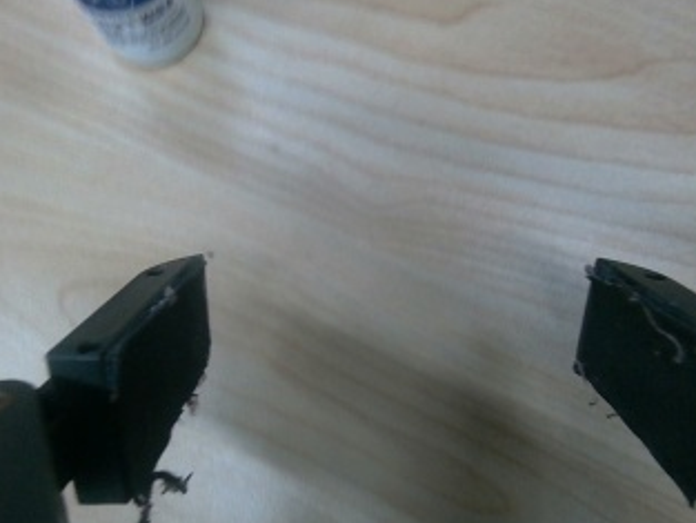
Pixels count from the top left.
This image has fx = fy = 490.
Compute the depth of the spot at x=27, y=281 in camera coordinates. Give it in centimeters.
Its depth is about 13 cm.

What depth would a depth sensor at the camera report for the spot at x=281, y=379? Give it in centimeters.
About 12 cm from the camera.

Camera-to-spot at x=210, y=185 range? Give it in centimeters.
Its depth is about 14 cm.

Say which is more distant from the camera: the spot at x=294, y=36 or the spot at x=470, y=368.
The spot at x=294, y=36 is the farther one.

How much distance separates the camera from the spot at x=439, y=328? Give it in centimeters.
Roughly 13 cm from the viewpoint.

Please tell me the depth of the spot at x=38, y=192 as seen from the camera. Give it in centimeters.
Roughly 14 cm from the viewpoint.

